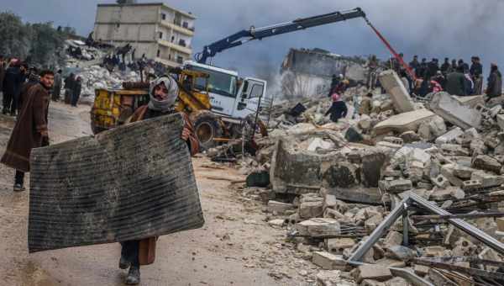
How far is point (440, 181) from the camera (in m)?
7.395
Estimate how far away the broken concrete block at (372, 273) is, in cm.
478.5
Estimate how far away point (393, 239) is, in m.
5.676
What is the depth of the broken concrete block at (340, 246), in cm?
594.1
